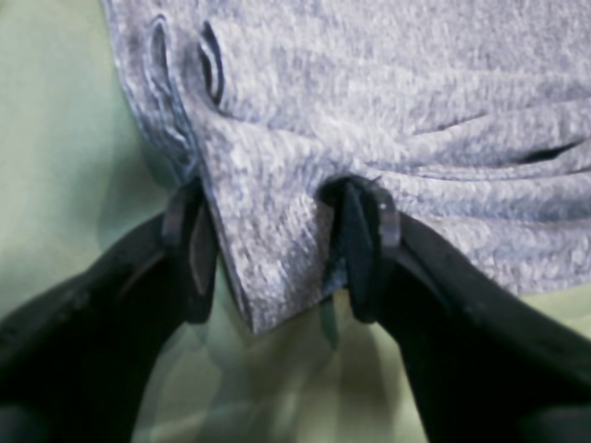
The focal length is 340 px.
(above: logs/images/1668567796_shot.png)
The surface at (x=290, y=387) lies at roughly 114 millimeters from the camera.
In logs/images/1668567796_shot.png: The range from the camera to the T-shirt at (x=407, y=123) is 132 millimeters.
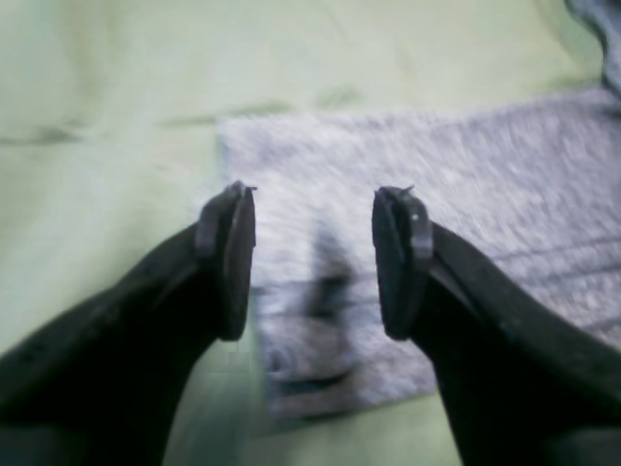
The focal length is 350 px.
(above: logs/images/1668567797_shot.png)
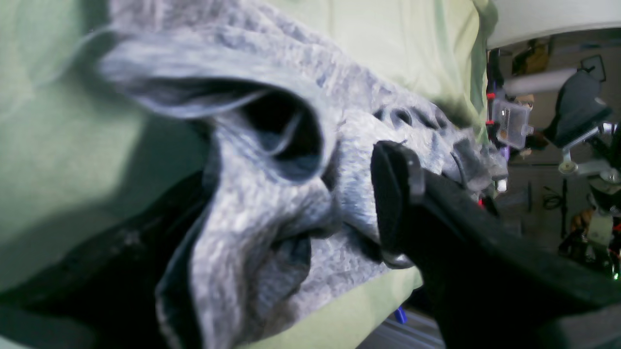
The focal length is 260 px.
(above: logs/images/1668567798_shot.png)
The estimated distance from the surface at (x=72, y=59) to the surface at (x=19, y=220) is 45 millimeters.
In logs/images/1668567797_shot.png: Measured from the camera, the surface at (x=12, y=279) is 168 millimeters away.
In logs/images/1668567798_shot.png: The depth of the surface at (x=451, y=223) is 66 millimeters.
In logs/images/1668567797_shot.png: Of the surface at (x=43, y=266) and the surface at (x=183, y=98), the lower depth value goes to the surface at (x=43, y=266).
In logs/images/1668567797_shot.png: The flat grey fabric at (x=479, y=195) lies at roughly 200 millimeters from the camera.
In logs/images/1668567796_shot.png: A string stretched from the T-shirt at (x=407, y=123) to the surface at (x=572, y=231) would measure 85 millimeters.
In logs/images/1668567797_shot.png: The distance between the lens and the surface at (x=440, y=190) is 197 millimeters.
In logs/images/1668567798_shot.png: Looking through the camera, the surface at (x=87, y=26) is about 75 millimeters away.
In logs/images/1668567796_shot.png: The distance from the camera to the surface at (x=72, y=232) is 103 millimeters.
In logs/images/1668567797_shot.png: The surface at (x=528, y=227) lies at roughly 196 millimeters from the camera.
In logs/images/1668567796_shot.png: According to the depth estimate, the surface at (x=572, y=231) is 144 millimeters from the camera.
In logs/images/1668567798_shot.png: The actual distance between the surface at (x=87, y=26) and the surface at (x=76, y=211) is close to 54 millimeters.
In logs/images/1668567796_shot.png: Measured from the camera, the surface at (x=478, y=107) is 142 millimeters away.
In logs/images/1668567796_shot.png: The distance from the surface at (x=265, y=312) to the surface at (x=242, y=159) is 45 millimeters.
